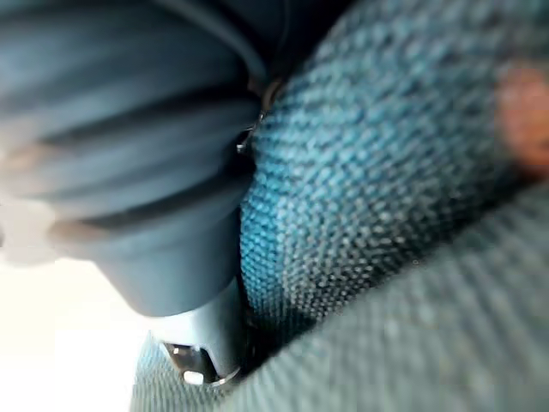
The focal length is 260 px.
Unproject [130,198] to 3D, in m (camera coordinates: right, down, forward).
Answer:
(-0.023, -0.003, 0.044)

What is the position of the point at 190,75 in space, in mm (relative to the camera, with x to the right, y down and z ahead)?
(-12, -21, 38)

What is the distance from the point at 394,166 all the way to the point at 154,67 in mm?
38

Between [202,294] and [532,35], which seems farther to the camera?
[202,294]

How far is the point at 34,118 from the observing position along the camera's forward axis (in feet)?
0.115

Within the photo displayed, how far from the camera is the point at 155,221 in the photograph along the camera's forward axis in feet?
0.150

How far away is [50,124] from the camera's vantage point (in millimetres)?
36

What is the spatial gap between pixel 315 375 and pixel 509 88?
0.047 meters

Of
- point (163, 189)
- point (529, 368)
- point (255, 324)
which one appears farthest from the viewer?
point (255, 324)

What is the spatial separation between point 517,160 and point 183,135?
0.047 meters

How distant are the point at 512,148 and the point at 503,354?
1.01 inches

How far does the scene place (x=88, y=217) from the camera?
46 mm

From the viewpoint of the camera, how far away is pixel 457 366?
0.029 metres

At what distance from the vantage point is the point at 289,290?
6.2 cm

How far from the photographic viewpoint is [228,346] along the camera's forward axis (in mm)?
68

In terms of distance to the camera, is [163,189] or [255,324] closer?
[163,189]

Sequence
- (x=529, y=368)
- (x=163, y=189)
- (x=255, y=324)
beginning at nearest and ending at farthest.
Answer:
1. (x=529, y=368)
2. (x=163, y=189)
3. (x=255, y=324)

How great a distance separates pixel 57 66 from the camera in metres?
0.031

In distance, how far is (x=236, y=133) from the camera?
0.155 ft

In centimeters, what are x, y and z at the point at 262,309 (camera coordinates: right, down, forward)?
(-0.2, 2.4, 6.7)

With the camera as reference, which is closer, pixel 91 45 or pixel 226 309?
pixel 91 45

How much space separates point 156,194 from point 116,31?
23 mm

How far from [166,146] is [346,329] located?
4.0 cm
